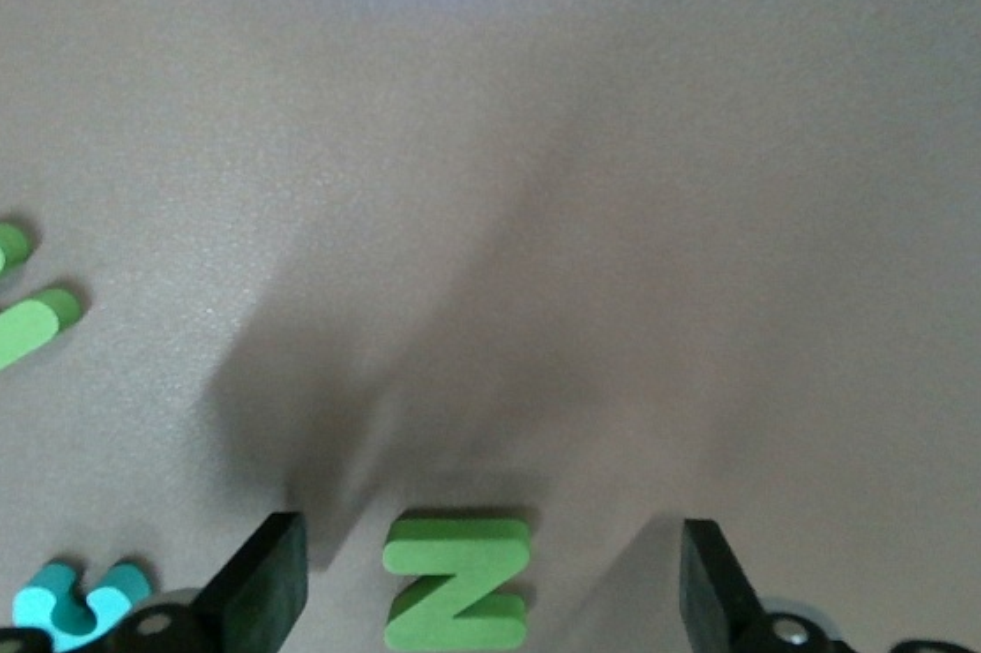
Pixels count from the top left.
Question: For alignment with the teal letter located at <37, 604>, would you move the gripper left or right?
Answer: The teal letter located at <37, 604>? left.

